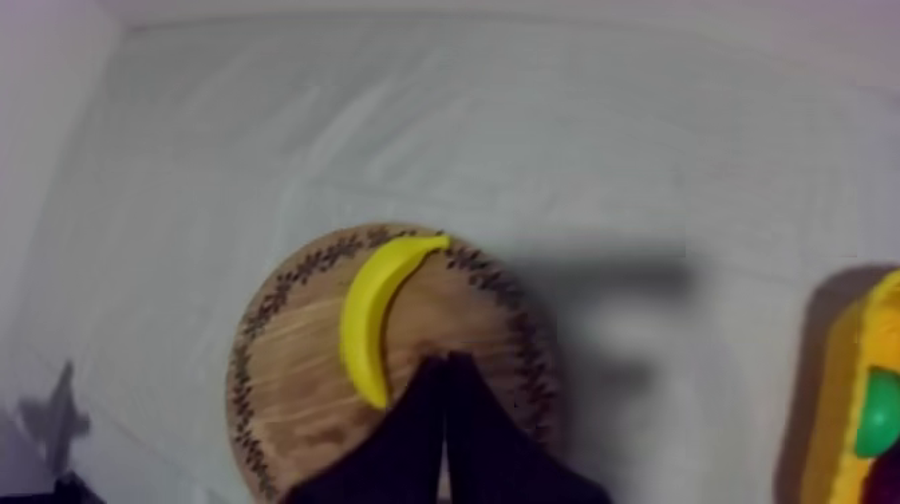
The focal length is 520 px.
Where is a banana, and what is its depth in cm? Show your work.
Location: (398, 258)
Endpoints: (353, 383), (411, 237)
Size in the image = √((411 − 353)² + (383 − 237)²) = 157 px
Real size ≈ 12.4 cm
Depth = focal length × real size ÷ size in the image = 520 × 12.4 ÷ 157 = 41.1 cm
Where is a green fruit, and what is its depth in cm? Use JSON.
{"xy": [879, 422], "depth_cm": 26.3}
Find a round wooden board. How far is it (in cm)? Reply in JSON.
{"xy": [302, 418], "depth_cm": 42.5}
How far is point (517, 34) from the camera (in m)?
0.47
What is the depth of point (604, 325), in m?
0.39
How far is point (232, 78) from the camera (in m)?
0.56
